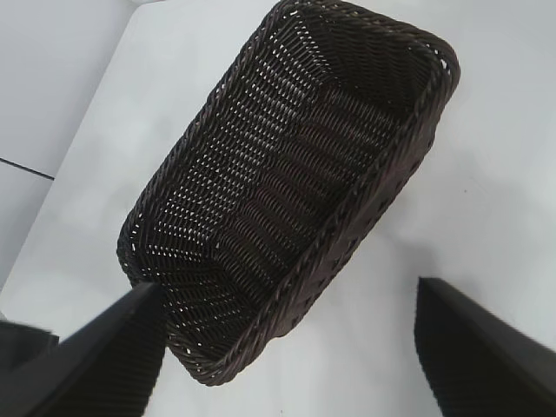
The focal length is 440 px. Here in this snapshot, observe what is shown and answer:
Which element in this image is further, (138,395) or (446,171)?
(446,171)

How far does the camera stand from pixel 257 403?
1.214ft

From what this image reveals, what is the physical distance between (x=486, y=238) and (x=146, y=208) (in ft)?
0.891

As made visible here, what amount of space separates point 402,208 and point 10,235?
1.942 feet

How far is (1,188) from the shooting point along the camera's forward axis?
64.9cm

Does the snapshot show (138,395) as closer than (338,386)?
Yes

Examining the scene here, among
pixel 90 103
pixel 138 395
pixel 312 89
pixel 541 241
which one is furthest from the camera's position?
pixel 90 103

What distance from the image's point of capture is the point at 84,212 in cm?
59.7

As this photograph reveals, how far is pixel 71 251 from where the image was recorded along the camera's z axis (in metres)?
0.578

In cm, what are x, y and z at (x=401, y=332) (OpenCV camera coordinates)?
(9.0, 10.0, 33.4)

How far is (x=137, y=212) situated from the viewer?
1.254ft

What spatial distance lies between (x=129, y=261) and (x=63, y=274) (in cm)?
25.6

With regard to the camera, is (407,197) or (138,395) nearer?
(138,395)

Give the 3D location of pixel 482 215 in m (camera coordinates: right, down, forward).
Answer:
(0.150, 0.013, 0.335)

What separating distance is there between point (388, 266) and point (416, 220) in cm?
4.3

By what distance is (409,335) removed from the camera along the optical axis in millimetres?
330

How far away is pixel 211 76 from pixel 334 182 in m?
0.267

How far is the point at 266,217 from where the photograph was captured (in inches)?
16.22

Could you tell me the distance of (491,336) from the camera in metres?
0.087

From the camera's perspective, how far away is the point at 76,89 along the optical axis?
706 mm

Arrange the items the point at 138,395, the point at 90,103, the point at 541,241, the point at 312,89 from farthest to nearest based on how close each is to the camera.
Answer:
the point at 90,103 → the point at 312,89 → the point at 541,241 → the point at 138,395

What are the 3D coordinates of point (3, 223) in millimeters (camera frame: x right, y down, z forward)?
(-408, 37, 663)

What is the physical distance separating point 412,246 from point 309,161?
12.1 centimetres
